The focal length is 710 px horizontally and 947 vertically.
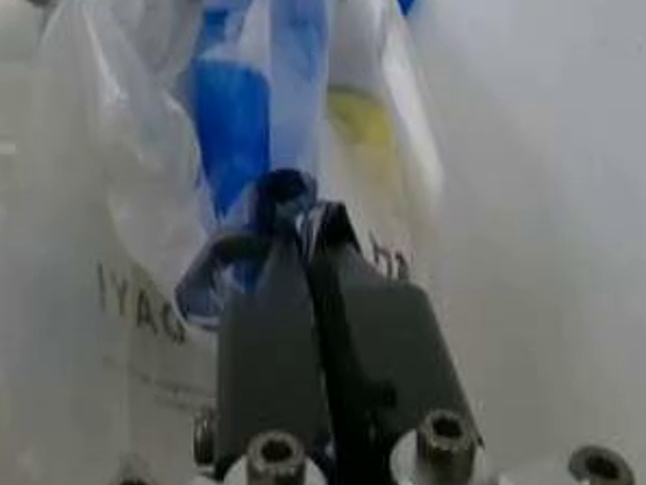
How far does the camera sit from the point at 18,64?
1.393 ft

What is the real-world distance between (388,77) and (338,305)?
0.26 metres

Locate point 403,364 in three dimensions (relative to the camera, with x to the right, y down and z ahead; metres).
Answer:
(0.012, 0.014, 0.107)

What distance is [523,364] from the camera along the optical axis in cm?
45.2

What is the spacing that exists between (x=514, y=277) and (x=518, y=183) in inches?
1.68

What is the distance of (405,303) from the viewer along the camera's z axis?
0.389 ft

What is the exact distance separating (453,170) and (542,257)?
0.216 ft

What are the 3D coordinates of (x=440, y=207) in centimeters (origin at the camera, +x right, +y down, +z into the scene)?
(5.8, -1.3, 36.5)

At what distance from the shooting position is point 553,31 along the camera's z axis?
1.406 feet

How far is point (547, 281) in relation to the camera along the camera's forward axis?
44.5 centimetres

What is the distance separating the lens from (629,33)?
0.42 metres

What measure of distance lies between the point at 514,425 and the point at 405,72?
190 millimetres

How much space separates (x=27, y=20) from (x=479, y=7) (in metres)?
0.28

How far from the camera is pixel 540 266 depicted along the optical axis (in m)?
0.44

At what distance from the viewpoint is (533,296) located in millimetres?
446

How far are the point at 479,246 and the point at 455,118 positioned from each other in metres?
0.06

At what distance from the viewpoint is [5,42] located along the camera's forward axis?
0.42 meters

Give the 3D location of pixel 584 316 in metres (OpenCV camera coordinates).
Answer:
(0.155, 0.034, 0.443)
